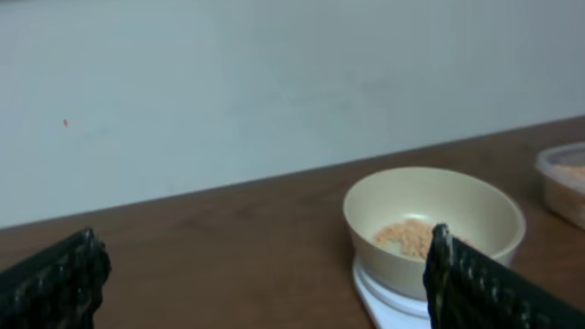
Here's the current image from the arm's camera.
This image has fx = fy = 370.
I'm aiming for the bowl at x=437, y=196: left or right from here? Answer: right
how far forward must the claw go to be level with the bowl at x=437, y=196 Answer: 11.4 inches
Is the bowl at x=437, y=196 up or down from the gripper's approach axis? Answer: down
